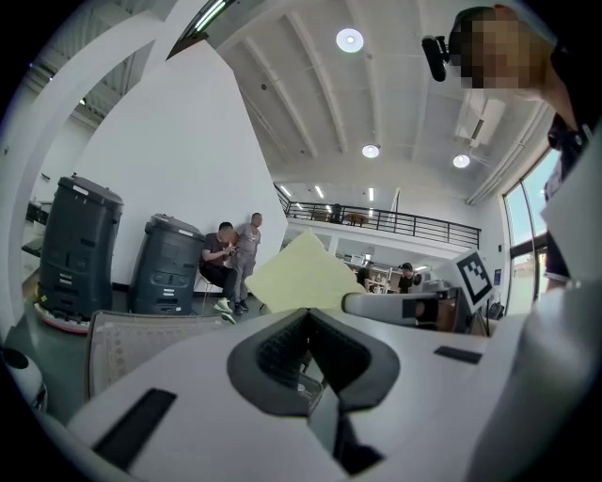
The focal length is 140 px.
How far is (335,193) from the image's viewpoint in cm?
736.6

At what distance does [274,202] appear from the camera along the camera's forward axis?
3.253 meters

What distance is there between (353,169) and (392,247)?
3.812 meters

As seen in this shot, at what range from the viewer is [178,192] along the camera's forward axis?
147.5 cm

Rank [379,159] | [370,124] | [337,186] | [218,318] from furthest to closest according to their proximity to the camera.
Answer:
1. [337,186]
2. [379,159]
3. [370,124]
4. [218,318]

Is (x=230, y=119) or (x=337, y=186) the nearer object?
(x=230, y=119)

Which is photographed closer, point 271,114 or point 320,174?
point 271,114

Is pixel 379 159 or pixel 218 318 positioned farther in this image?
pixel 379 159

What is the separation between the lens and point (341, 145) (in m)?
5.421

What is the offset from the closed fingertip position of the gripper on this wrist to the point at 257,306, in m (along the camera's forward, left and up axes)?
(2.554, 0.922, -1.295)

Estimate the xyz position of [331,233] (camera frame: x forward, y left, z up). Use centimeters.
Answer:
(514.9, -107.7, 23.0)

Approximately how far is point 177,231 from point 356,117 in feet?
20.503

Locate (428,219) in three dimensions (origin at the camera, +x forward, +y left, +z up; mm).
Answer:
(3937, -4356, 704)

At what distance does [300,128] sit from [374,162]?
11.487 ft

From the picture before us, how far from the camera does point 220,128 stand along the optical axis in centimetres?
170.5

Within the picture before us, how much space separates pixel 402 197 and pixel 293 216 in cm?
505.2

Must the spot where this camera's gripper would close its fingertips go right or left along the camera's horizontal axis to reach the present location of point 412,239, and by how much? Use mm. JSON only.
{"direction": "right", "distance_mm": 3472}

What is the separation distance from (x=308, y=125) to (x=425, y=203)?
598.0cm

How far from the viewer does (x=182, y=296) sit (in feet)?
3.583

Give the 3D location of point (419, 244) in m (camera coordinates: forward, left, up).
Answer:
(3.734, -3.710, -0.130)

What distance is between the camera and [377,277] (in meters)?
4.401

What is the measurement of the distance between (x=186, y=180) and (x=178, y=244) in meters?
1.097

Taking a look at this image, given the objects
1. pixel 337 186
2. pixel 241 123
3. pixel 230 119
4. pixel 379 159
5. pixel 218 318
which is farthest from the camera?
pixel 337 186

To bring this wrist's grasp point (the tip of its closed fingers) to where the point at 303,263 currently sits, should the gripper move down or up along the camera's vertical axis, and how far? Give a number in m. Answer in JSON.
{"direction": "up", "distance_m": 0.024}

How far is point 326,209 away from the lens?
6.015 meters

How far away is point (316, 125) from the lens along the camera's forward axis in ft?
16.195

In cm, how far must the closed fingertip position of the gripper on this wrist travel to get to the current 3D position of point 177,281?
152.2
